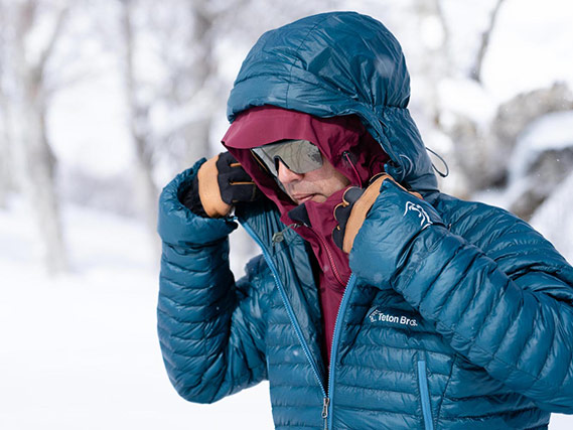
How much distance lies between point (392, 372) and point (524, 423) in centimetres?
27

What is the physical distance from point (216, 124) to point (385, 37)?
8727mm

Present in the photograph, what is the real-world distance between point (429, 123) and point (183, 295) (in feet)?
16.7

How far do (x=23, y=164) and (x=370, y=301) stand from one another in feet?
28.7

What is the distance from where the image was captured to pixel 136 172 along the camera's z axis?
1097 centimetres

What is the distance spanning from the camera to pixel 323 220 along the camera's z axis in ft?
4.24

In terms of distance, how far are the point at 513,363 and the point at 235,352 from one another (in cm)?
77

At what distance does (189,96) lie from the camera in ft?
34.6

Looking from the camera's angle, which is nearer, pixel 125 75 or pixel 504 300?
pixel 504 300

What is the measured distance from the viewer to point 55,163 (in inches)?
354

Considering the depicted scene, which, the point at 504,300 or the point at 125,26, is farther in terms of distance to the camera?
the point at 125,26

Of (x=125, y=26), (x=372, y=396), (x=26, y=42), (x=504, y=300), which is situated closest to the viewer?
(x=504, y=300)

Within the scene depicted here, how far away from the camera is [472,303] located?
3.42ft

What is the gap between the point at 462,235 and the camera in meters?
1.26

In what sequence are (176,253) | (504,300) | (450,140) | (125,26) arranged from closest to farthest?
(504,300)
(176,253)
(450,140)
(125,26)

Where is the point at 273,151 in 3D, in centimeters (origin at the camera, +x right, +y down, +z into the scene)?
(-3, -14, 137)

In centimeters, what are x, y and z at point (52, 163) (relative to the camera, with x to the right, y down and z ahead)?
(-335, -74, 886)

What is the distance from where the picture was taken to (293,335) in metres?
1.41

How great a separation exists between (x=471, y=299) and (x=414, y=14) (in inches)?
239

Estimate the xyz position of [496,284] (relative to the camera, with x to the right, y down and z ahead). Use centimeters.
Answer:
(35, 12, 105)

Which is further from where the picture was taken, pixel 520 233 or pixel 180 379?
pixel 180 379

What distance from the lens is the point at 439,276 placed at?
105 centimetres

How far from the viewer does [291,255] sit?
1.49 meters
